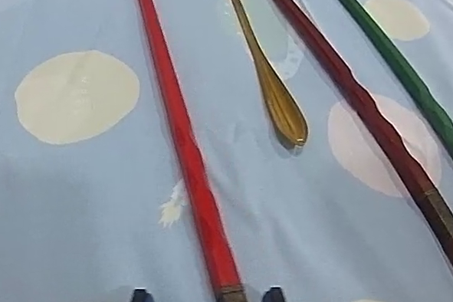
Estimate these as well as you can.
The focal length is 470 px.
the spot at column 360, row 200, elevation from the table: 0 in
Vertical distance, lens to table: 5 in
